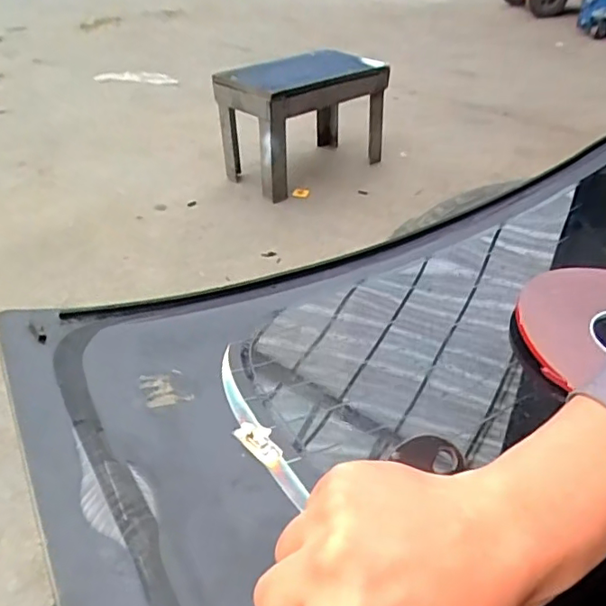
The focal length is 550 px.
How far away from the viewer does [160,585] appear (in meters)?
0.245

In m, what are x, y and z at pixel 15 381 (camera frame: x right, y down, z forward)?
(-0.171, 0.046, 0.329)

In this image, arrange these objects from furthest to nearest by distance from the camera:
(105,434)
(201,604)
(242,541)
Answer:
(105,434), (242,541), (201,604)

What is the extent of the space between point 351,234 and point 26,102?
45.39 inches

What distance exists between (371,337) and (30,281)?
67.5 cm

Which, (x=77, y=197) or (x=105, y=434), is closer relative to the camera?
(x=105, y=434)

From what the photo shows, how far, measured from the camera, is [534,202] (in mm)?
634

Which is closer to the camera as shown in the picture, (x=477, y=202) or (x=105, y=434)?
(x=105, y=434)

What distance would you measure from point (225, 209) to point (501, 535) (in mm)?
914

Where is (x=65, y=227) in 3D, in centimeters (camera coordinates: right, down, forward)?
(-43.7, -13.8, 101.8)

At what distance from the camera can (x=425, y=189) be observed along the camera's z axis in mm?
1140

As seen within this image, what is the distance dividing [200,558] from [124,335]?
0.181 m

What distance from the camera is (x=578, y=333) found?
0.451 meters

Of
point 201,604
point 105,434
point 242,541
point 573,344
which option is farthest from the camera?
point 573,344

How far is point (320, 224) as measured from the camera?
1010mm

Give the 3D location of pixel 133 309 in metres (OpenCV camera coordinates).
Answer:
(-0.128, 0.005, 0.418)

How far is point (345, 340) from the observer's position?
432mm

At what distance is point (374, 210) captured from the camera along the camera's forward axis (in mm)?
1057

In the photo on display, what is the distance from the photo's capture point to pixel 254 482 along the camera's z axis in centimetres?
30.6

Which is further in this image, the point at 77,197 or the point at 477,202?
the point at 77,197

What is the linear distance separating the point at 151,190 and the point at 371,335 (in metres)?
0.771

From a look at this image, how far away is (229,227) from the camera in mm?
999

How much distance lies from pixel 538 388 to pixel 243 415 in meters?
0.220
